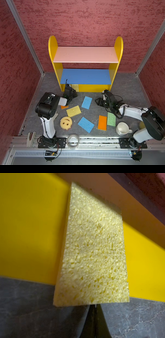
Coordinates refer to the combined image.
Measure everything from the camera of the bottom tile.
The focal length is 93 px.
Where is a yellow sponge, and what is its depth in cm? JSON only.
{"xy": [92, 253], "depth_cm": 9.1}
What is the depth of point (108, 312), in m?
0.12
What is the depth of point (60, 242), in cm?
9.2
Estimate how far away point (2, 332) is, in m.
0.07
